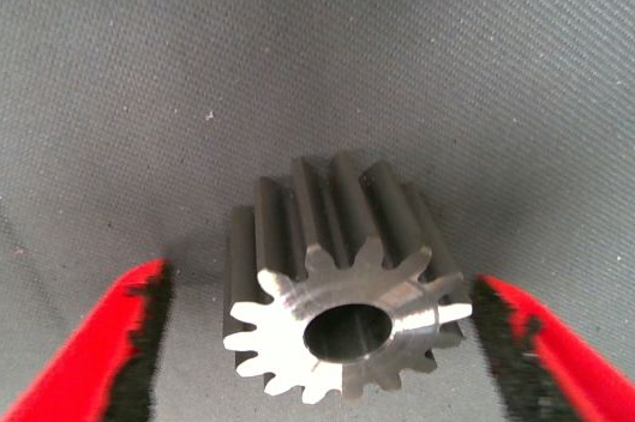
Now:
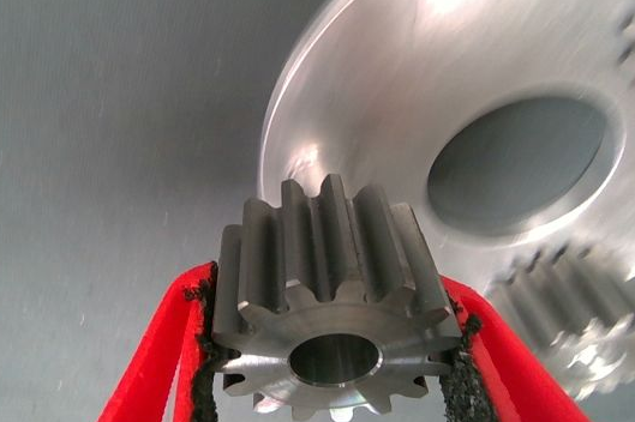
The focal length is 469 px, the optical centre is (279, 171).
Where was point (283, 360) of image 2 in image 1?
on the gripper
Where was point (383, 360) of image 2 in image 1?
on the gripper
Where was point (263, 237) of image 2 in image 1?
on the gripper
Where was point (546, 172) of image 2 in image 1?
out of view
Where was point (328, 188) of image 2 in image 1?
on the gripper
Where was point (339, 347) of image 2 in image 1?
on the gripper
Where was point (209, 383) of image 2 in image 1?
on the gripper
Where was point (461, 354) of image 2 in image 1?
on the gripper
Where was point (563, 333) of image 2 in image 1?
out of view
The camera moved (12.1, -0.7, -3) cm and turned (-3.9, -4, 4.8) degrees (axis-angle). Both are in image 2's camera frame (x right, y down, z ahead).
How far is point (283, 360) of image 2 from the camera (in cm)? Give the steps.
Match in image 1: it moves with the camera, so can't triangulate
Depth by eye ≈ 7.8 cm
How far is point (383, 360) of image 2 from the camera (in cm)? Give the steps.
Match in image 1: it moves with the camera, so can't triangulate
Depth by eye ≈ 7.9 cm
